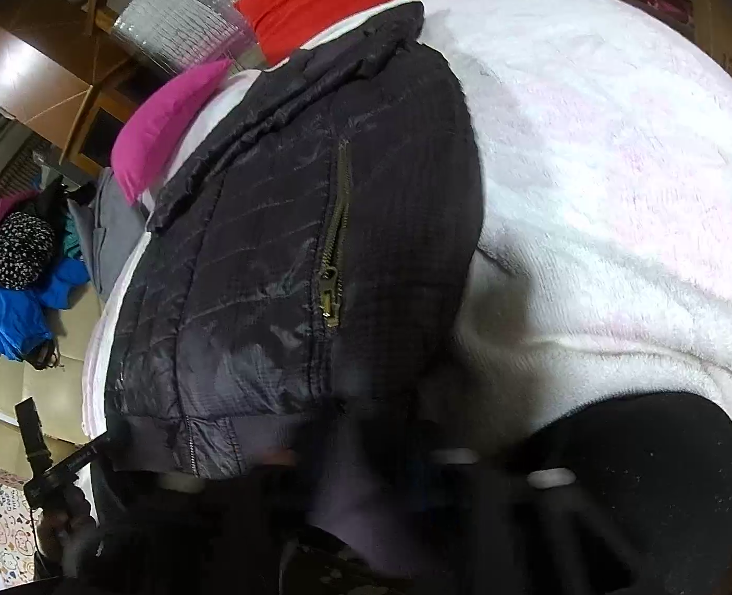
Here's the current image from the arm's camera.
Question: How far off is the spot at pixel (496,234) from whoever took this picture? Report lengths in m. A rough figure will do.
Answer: ~0.14 meters

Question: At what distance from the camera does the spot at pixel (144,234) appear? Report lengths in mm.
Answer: ~657 millimeters

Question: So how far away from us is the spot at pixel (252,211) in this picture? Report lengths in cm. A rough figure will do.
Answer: ~25 centimeters

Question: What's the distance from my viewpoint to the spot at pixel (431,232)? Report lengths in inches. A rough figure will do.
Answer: ~5 inches

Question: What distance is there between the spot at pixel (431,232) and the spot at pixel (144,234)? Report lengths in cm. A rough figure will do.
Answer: ~79 centimeters

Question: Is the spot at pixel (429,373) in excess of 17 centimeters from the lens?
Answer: no

